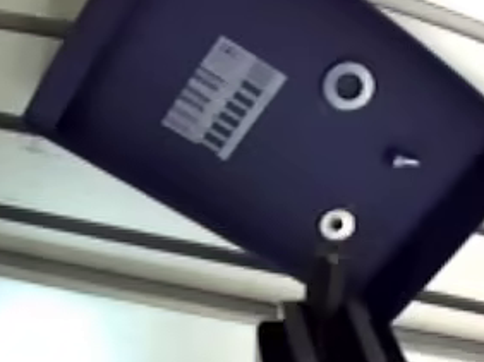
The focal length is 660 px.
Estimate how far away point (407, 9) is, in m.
0.284
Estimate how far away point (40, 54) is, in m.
0.288
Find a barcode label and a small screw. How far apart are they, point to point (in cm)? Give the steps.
Barcode label: pixel (227, 95), depth ≈ 29.3 cm
Small screw: pixel (405, 155), depth ≈ 30.8 cm
Difference in the image plane ≈ 9.1 cm
Depth difference = 30.8 - 29.3 = 1.5 cm
Total distance = √(difference in the image plane² + depth difference²) = √(9.1² + 1.5²) = 9.2 cm
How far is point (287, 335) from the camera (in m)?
0.158
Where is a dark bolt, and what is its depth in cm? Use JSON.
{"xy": [333, 278], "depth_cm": 16.8}
